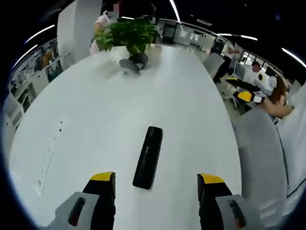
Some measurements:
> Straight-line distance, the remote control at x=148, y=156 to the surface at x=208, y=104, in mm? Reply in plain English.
The distance from the remote control at x=148, y=156 to the surface at x=208, y=104 is 326 mm.
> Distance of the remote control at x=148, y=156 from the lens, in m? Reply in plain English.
The remote control at x=148, y=156 appears at a camera distance of 0.211 m.
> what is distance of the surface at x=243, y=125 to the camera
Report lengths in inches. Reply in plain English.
The surface at x=243, y=125 sits 11.3 in from the camera.
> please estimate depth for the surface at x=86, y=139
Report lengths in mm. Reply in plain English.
The distance between the lens and the surface at x=86, y=139 is 220 mm.
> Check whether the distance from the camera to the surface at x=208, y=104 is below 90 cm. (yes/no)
Yes.
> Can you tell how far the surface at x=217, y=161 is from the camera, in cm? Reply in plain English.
The distance from the camera to the surface at x=217, y=161 is 23.5 cm.
